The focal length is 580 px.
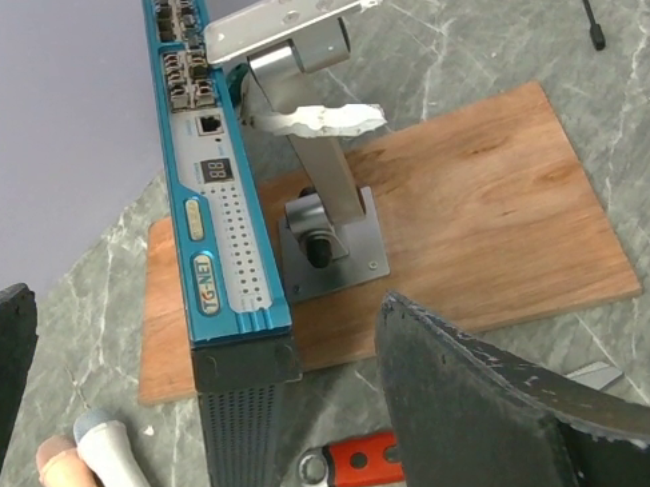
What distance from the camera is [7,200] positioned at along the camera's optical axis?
61.3 centimetres

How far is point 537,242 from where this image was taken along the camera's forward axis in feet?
1.606

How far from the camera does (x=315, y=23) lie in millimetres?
328

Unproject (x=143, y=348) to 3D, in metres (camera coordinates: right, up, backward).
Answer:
(-0.190, -0.111, -0.584)

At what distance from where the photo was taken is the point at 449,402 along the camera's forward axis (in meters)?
0.106

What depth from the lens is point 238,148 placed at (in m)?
0.302

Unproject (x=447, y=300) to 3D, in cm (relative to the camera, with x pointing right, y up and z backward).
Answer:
(9.7, -4.7, -49.3)

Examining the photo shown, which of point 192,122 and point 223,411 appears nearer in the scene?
point 223,411

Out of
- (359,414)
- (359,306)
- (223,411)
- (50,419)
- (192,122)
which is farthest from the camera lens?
(50,419)

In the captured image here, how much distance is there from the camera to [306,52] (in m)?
0.348

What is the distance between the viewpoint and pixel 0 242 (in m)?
0.631

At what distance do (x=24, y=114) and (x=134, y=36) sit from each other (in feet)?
0.495

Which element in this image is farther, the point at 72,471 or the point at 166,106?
the point at 72,471

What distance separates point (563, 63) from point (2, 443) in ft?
1.926

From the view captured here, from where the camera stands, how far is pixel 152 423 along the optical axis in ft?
1.808

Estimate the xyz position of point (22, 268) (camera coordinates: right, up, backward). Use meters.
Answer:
(-0.374, -0.032, -0.666)

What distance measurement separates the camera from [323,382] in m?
0.509

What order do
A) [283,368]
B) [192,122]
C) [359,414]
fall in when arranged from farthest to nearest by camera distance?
1. [359,414]
2. [192,122]
3. [283,368]

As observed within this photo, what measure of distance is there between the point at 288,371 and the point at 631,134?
16.37 inches

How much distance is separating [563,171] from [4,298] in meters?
0.479

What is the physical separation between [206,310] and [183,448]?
0.342 m

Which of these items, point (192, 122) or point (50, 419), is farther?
point (50, 419)

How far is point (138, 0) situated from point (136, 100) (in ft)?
0.375
